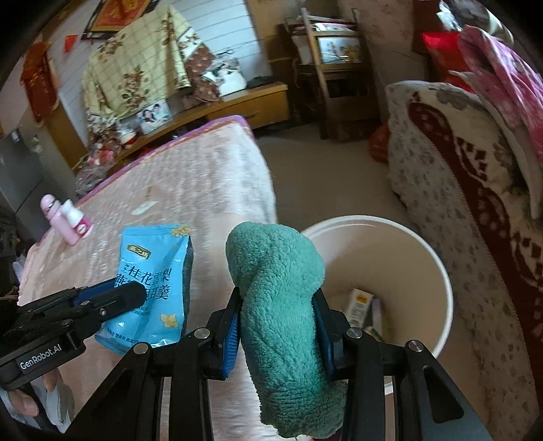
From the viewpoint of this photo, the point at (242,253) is 0.107 m away.
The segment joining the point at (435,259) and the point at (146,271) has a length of 0.348 m.
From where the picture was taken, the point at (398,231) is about 0.290 m away.
